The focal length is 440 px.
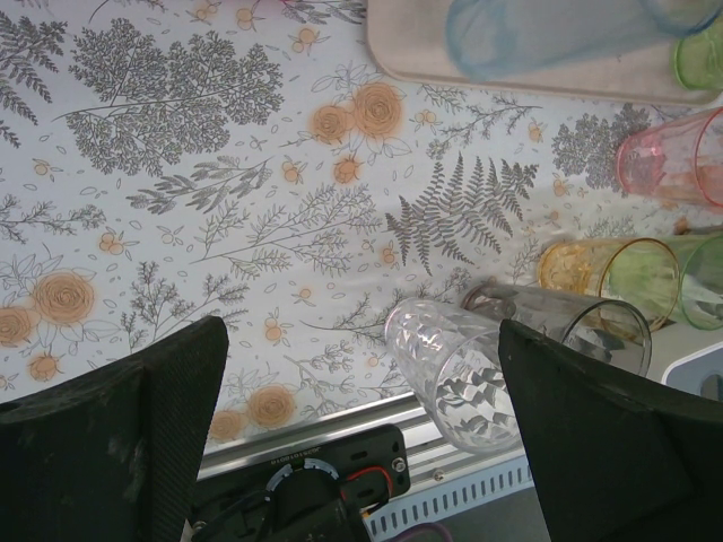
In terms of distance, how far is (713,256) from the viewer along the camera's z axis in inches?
14.96

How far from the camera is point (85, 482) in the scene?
0.074 m

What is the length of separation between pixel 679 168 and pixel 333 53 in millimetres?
298

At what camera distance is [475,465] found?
44.8cm

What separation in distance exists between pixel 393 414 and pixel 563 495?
0.325 metres

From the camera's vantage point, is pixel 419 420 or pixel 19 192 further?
pixel 419 420

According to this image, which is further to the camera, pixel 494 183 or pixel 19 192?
pixel 494 183

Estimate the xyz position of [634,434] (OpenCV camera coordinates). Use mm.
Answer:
(46, 27, 73)

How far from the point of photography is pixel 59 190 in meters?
0.314

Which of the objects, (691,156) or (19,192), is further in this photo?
(691,156)

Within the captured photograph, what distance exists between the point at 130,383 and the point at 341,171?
29.7 centimetres

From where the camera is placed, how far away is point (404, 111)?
1.217ft

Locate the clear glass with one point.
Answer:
(452, 373)

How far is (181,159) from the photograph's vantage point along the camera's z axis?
0.332 metres

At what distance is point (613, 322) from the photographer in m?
0.305

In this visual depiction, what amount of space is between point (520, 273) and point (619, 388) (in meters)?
0.359

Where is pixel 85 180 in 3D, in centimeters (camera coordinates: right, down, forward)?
(-19.6, -6.6, 31.7)

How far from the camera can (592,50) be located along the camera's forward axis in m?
0.405
